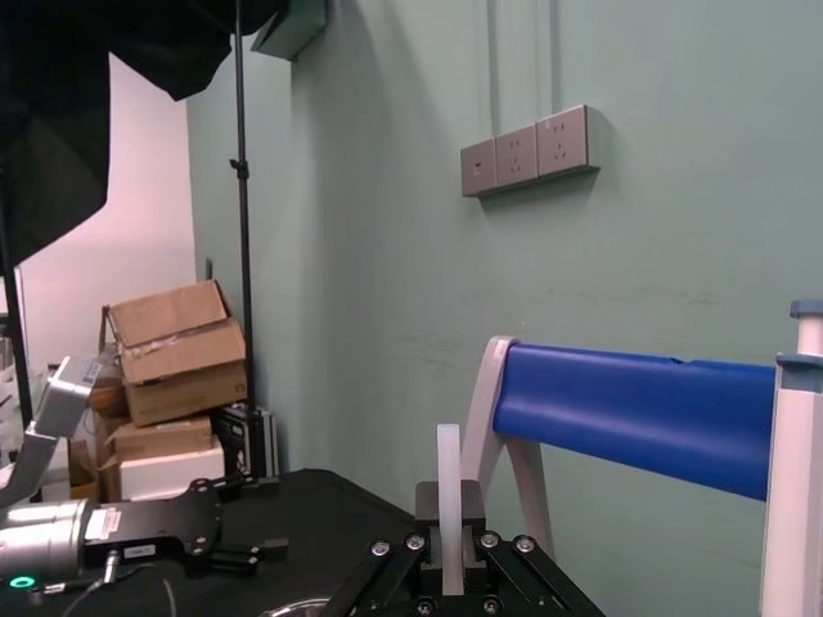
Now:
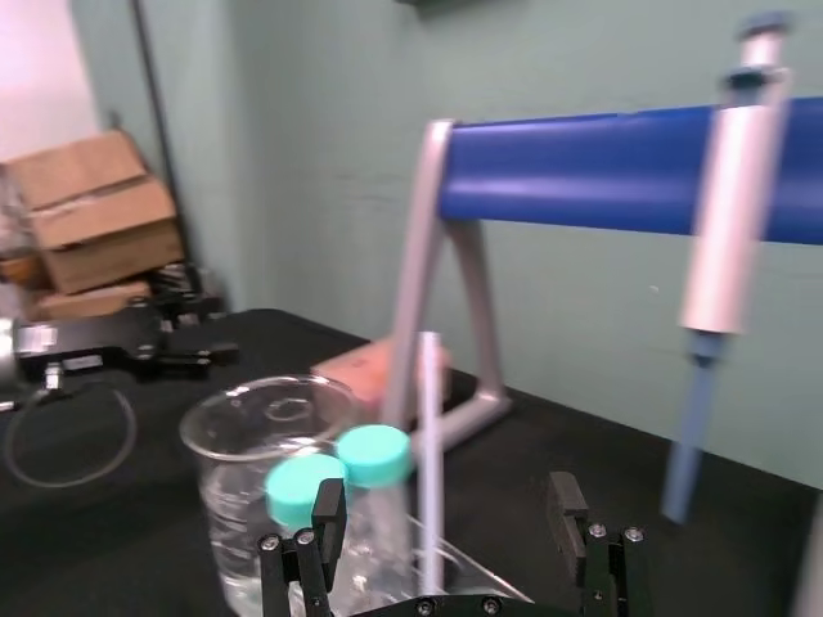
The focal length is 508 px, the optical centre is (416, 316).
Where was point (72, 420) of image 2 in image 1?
[116, 592]
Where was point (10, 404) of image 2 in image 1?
[62, 586]
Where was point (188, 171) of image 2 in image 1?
[265, 318]
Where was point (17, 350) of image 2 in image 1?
[83, 537]
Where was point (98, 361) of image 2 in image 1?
[153, 551]
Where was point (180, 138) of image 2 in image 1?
[262, 289]
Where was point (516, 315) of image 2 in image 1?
[576, 497]
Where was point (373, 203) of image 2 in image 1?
[433, 367]
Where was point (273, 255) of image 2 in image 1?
[333, 404]
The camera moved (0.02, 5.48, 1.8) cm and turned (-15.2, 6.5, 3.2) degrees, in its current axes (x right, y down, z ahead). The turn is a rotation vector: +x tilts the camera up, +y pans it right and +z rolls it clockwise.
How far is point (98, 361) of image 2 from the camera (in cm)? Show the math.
In image 1: (153, 551)
Lens distortion: small
With the camera's turn undone = (153, 551) rotated by (15.2, -6.5, -3.2) degrees = (112, 427)
Shift in y = 427 - 361 = 66 px
Pixels from centre = 427 - 316 = 111 px
Depth = (focal length * move down - pixels from centre * move ahead) / shift = (508 * 5.48 - 111 * 1.8) / 66 = (2783.84 - 199.8) / 66 = 2584.04 / 66 = 39.2 cm
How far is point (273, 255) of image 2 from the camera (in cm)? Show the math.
In image 1: (333, 404)
Lens distortion: small
With the camera's turn undone = (333, 404) rotated by (15.2, -6.5, -3.2) degrees = (275, 275)
Shift in y = 275 - 255 = 20 px
Pixels from centre = 275 - 316 = -41 px
Depth = (focal length * move down - pixels from centre * move ahead) / shift = (508 * 5.48 - (-41) * 1.8) / 20 = (2783.84 - (-73.8)) / 20 = 2857.64 / 20 = 142.9 cm
